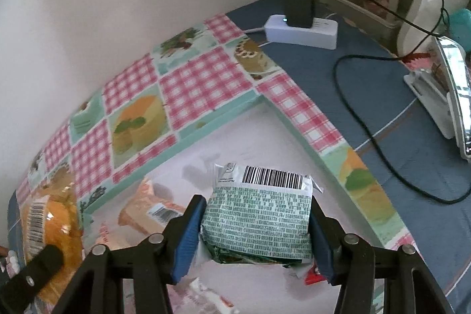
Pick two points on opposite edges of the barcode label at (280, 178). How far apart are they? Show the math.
Real span ≈ 3.1 cm
Edges: (243, 174), (302, 181)
Apparent span = sqrt((302 - 243)^2 + (181 - 174)^2) = 59 px
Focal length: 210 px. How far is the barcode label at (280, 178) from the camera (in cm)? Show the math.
Depth = focal length * real span / apparent span = 210 * 3.1 / 59 = 11.0 cm
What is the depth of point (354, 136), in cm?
20.6
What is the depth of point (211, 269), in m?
0.171
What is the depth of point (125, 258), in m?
0.063
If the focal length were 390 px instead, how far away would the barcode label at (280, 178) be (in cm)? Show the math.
Depth = focal length * real span / apparent span = 390 * 3.1 / 59 = 20.5 cm
